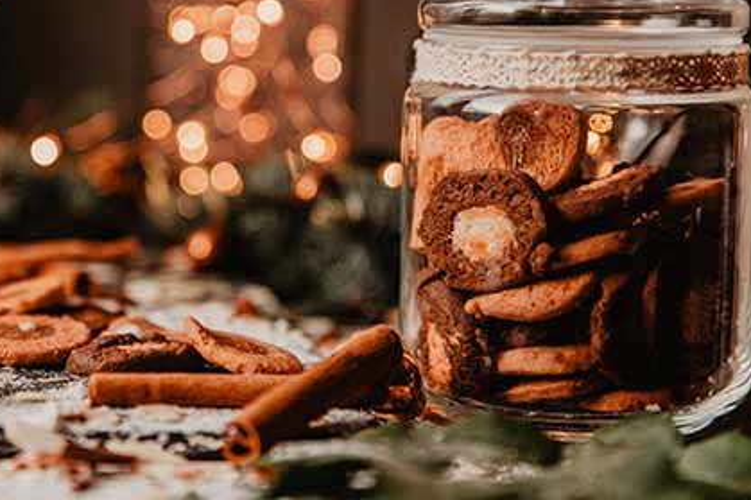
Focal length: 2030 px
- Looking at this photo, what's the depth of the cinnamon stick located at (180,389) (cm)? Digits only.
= 62.1
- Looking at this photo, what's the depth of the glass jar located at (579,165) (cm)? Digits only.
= 62.4
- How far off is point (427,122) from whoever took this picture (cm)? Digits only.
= 66.0
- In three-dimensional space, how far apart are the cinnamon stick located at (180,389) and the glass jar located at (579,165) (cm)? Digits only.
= 14.0
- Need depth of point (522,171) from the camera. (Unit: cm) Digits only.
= 62.3
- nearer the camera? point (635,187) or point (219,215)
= point (635,187)
